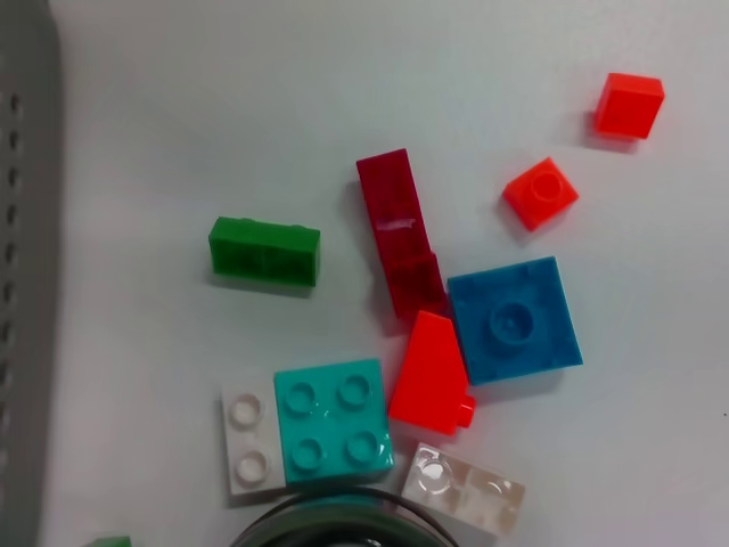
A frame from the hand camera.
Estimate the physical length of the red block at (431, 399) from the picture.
2.7 cm

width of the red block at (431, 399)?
1.9 cm

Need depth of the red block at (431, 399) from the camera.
19.3 cm

